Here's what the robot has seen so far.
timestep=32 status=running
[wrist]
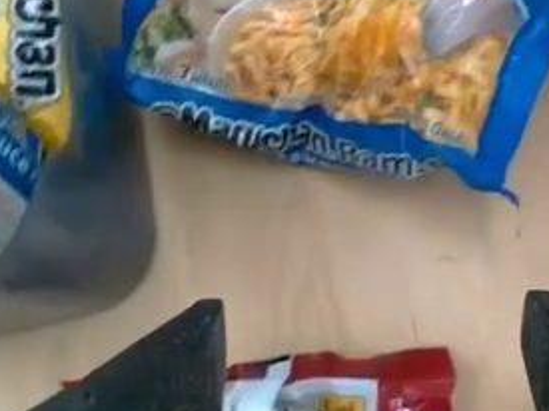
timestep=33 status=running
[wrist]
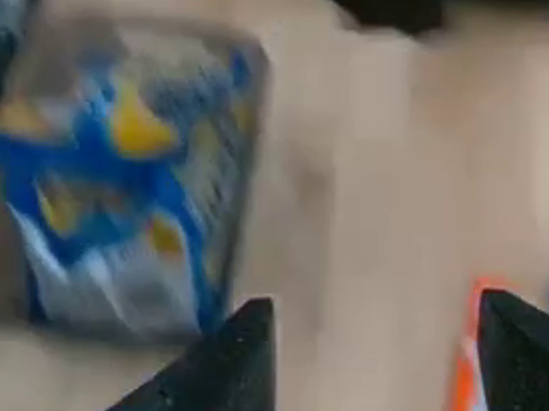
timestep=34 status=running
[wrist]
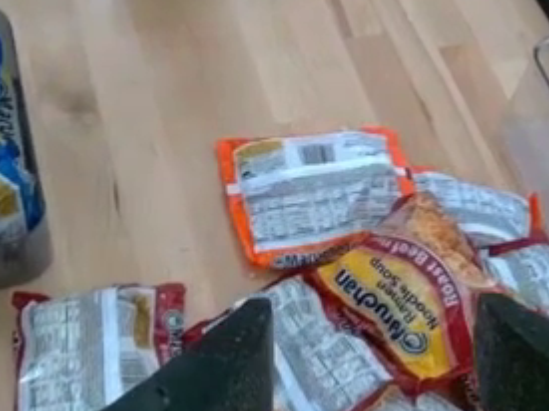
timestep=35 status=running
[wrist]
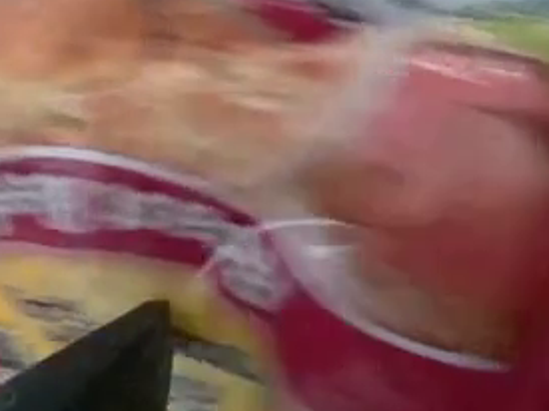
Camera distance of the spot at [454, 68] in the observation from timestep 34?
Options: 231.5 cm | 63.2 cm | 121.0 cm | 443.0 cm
63.2 cm
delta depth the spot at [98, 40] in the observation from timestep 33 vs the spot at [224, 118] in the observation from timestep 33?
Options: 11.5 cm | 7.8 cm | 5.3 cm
11.5 cm
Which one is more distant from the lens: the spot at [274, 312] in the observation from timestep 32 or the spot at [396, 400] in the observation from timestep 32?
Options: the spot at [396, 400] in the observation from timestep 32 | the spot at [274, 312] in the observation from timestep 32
the spot at [274, 312] in the observation from timestep 32
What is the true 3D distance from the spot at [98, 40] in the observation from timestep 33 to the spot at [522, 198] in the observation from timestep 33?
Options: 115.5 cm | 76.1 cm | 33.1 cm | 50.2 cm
33.1 cm
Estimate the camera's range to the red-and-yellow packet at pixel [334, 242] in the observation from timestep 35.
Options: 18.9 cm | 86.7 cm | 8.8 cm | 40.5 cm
8.8 cm
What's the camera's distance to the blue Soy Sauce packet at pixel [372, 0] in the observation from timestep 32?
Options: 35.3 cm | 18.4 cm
18.4 cm
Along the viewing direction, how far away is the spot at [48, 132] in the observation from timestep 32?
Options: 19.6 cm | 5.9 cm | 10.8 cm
19.6 cm
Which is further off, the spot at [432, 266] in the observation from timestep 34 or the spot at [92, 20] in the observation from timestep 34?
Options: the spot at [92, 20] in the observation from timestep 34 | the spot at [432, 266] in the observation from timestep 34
the spot at [92, 20] in the observation from timestep 34
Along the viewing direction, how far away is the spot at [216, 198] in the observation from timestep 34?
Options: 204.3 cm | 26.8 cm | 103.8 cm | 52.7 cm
52.7 cm
